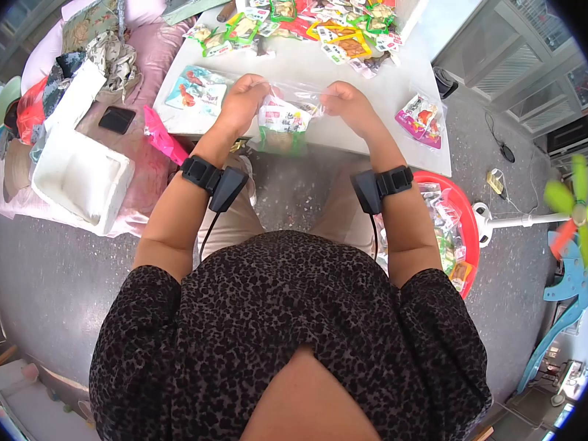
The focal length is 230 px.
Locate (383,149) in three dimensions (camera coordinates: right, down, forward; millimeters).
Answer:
(132, -104, 302)

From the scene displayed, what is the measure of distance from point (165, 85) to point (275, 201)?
612mm

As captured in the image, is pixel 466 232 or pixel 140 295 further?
pixel 466 232

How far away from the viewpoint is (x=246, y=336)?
158 mm

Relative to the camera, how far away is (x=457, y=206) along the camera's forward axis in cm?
81.1

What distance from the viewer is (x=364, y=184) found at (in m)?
0.319

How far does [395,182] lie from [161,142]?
1.643 ft

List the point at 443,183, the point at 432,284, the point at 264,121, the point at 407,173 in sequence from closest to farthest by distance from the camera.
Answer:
the point at 432,284
the point at 407,173
the point at 264,121
the point at 443,183

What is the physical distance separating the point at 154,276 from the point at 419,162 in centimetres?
57.1

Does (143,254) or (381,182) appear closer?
(143,254)

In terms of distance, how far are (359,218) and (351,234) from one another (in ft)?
0.130

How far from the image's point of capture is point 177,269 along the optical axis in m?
0.254

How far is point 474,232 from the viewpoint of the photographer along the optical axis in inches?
30.95

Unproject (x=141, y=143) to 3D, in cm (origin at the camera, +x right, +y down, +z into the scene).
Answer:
(-42.4, -21.8, 50.0)

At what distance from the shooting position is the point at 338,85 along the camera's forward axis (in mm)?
293

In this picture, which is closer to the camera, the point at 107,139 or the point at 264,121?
the point at 264,121

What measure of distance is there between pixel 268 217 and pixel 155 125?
1.893ft

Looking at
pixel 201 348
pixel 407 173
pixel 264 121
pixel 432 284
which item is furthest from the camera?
pixel 264 121

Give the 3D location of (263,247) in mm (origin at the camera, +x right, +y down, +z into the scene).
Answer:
(-37, 33, 271)

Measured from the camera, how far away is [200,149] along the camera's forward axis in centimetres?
28.9

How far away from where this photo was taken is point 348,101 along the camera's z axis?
0.297 metres

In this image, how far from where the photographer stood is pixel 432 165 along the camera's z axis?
476 mm

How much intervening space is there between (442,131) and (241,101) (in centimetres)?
51.2
